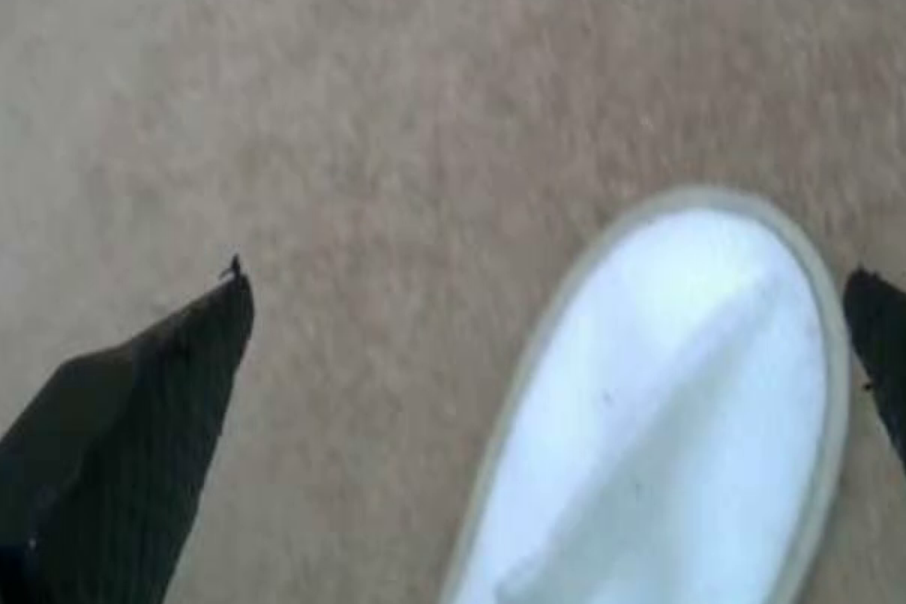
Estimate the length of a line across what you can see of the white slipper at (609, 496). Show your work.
Real span ~ 11.5 cm
Opposite edges: (486, 457), (809, 561)
Span in the image = sqrt((809 - 486)**2 + (561 - 457)**2) = 339 px
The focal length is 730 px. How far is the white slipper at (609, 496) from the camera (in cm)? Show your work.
Distance from the camera = focal length * real span / span in the image = 730 * 11.5 / 339 = 24.8 cm
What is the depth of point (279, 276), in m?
0.344
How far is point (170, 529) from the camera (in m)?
0.097
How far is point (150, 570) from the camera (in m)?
0.092
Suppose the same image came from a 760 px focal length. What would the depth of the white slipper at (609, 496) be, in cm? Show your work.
Distance from the camera = focal length * real span / span in the image = 760 * 11.5 / 339 = 25.8 cm
